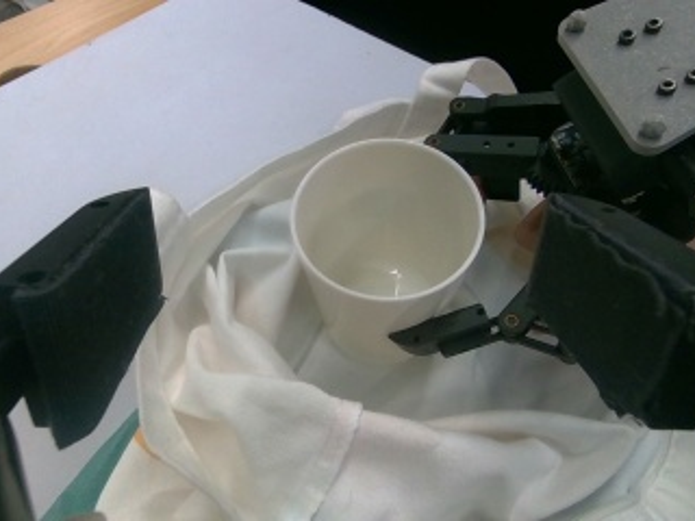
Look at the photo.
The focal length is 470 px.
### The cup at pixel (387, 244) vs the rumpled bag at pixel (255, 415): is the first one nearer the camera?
no

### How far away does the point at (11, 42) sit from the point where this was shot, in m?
0.388 m

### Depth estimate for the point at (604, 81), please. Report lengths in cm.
14.2 cm

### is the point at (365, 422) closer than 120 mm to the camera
no

